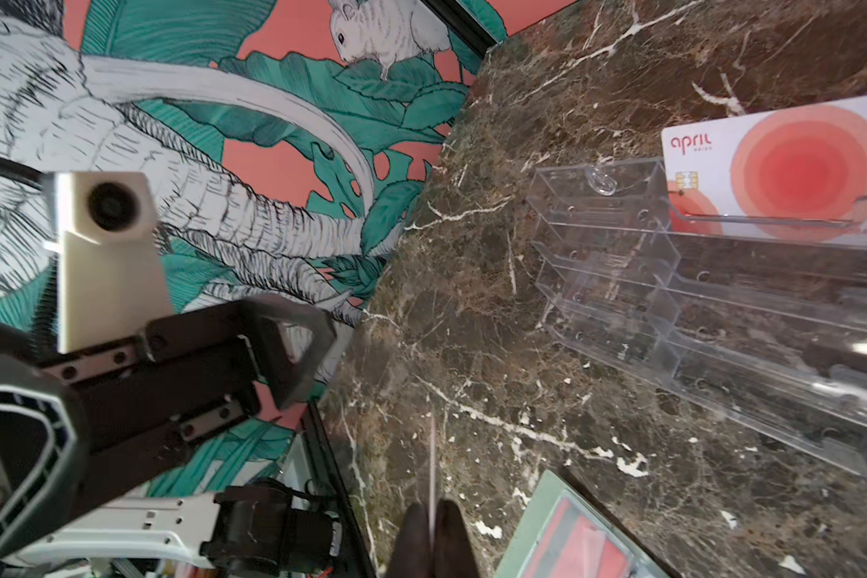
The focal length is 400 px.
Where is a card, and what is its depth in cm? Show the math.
Position in the image: (795, 167)
Edge pixels: (778, 110), (794, 240)
Span in the image = √((794 - 778)² + (240 - 110)²) = 131 px
True span ≈ 5.4 cm
Distance from the camera = focal length · true span / span in the image = 400 · 5.4 / 131 = 16.5 cm
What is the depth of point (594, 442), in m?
0.293
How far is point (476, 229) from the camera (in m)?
0.536
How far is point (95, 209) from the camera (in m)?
0.189
